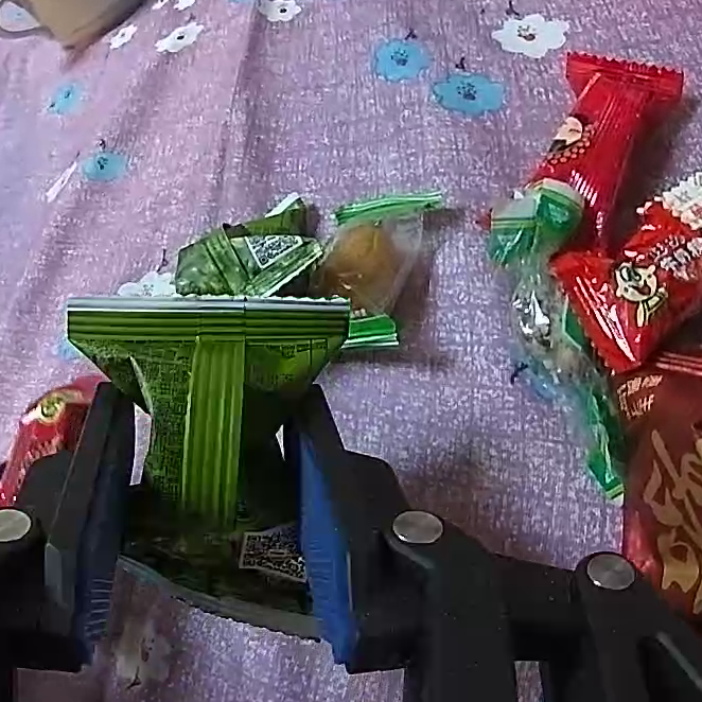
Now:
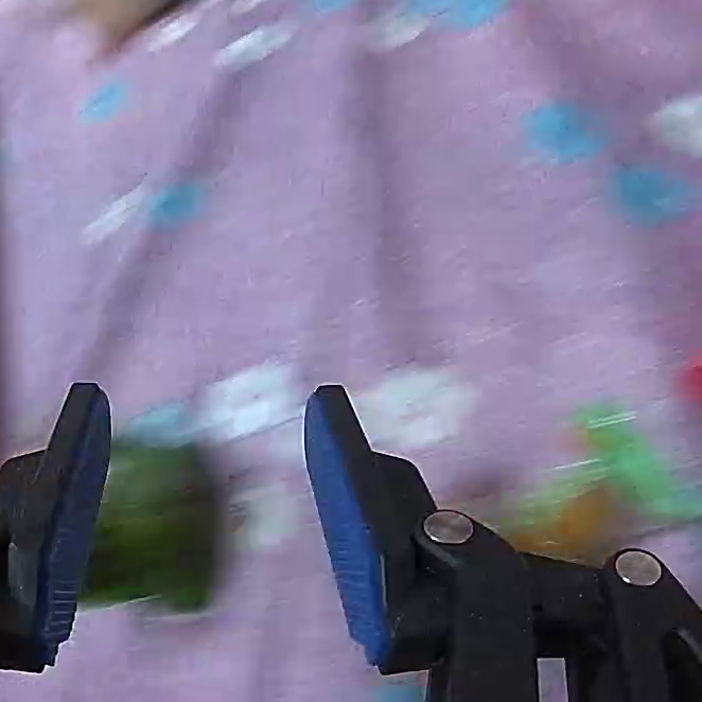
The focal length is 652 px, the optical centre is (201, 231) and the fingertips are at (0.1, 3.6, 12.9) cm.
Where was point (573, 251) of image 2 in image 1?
[393, 151]
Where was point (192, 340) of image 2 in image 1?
[107, 264]
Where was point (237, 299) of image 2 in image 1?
[142, 229]
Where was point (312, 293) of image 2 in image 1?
[198, 215]
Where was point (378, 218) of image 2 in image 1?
[250, 153]
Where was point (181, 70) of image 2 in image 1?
[123, 65]
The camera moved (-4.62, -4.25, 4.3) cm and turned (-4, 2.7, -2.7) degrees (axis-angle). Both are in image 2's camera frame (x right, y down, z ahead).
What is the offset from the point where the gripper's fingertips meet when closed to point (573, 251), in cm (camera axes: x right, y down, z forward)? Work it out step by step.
In image 1: (393, 151)
Lens distortion: too large to triangulate
Depth by eye ≈ 15.7 cm
Right of the camera ≈ 10.1 cm
Down from the camera ≈ 0.6 cm
From the fingertips = (right, down, depth) - fingertips = (10.1, 0.6, 15.7) - (0.1, 3.6, 12.9) = (10.0, -3.0, 2.8) cm
Would the fingertips close on that exact spot? no
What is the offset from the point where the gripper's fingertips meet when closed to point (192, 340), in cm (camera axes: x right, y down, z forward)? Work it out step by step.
In image 1: (107, 264)
Lens distortion: small
Without the rotation = (107, 264) rotated by (4, -2.7, 2.7) degrees = (75, 213)
Shift in y = 213 - 340 = -127 px
Pixels from centre = 213 - 231 = -18 px
Depth = (focal length × move down - pixels from centre × move ahead) / shift = (652 × (-4.25) - (-18) × 4.3) / (-127) = (-2771 - (-77.4)) / (-127) = -2693.6 / (-127) = 21.2 cm
Right of the camera = (x - centre x) × depth / focal length = (192 - 201) × 21.2 / 652 = -0.3 cm
Down from the camera = (y - centre y) × depth / focal length = (340 - 231) × 21.2 / 652 = 3.5 cm
From the fingertips = (right, down, depth) - fingertips = (-0.3, 3.5, 21.2) - (0.1, 3.6, 12.9) = (-0.4, -0.1, 8.3) cm
Would the fingertips close on that exact spot? no
